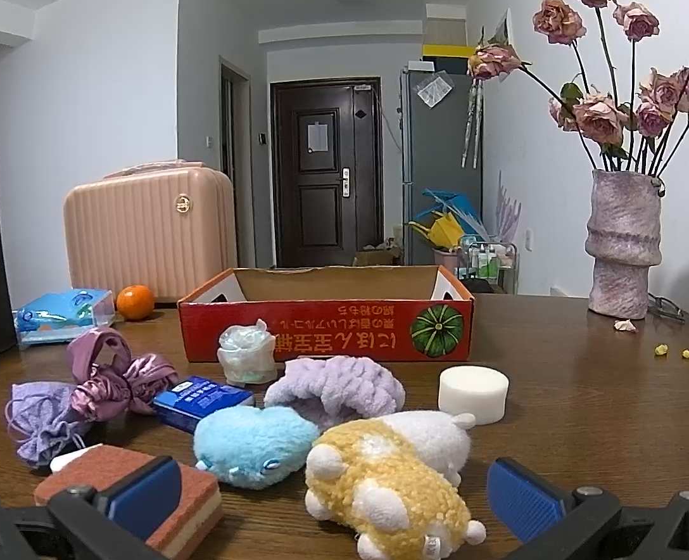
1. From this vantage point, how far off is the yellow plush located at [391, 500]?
About 0.20 metres.
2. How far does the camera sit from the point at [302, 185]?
About 5.03 metres.
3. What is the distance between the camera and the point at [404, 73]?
About 3.07 metres.
